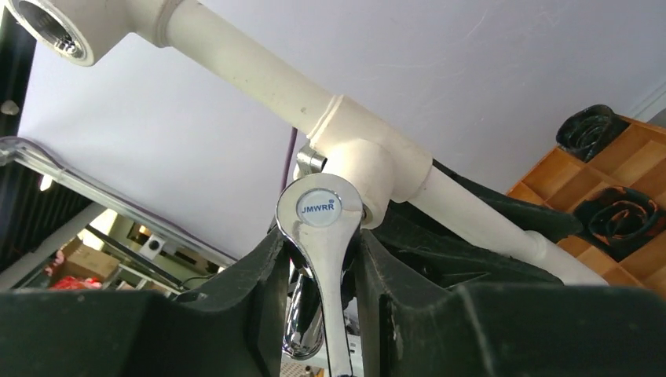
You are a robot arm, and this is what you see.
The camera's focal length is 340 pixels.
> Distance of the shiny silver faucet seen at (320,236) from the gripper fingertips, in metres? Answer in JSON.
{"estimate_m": 0.018}
